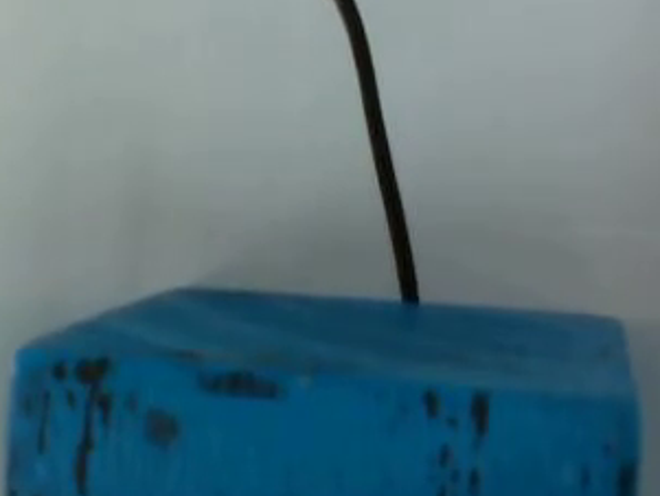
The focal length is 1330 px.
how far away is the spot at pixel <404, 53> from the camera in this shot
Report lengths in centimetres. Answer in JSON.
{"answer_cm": 15.2}
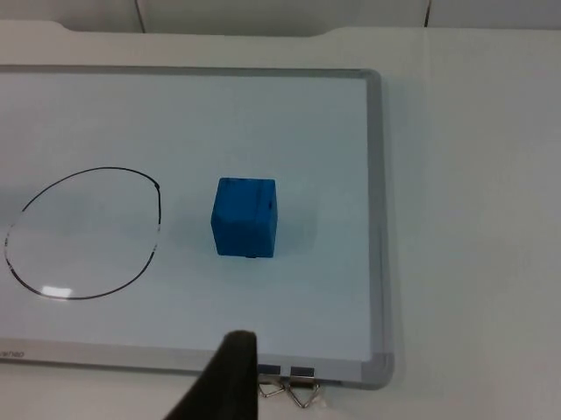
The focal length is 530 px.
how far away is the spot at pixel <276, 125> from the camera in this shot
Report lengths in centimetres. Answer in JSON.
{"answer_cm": 58.3}
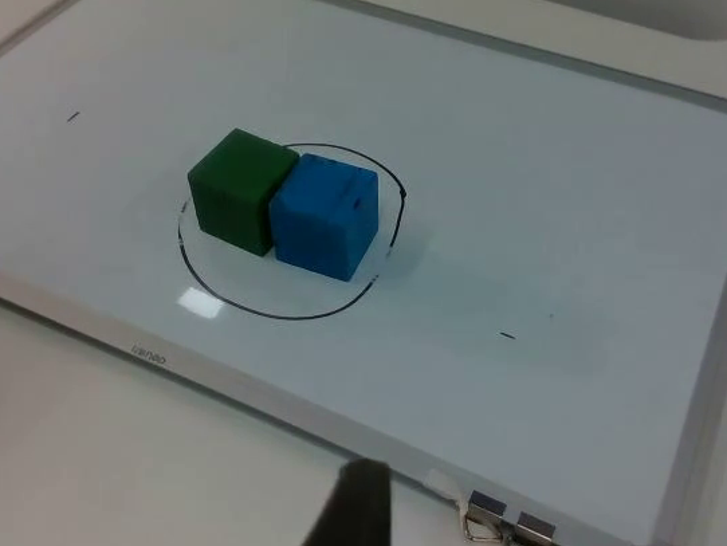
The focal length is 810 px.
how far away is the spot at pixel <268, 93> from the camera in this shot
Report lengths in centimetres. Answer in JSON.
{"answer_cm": 62.5}
